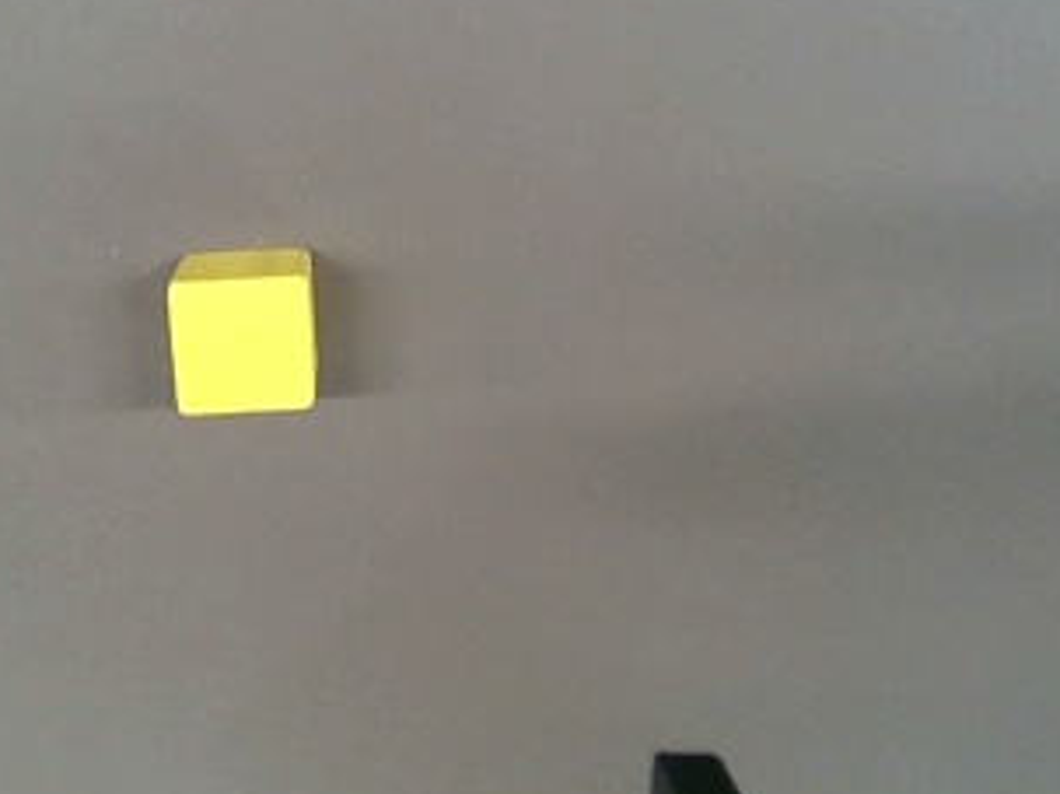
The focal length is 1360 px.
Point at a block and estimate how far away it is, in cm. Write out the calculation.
Position in the image: (239, 327)
Opposite edges: (243, 250), (243, 414)
Span in the image = 414 - 250 = 164 px
Physical span: about 6.1 cm
Distance from the camera = focal length * physical span / span in the image = 1360 * 6.1 / 164 = 50.6 cm
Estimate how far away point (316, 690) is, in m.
0.570
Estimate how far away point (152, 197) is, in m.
0.517
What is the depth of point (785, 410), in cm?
54.1
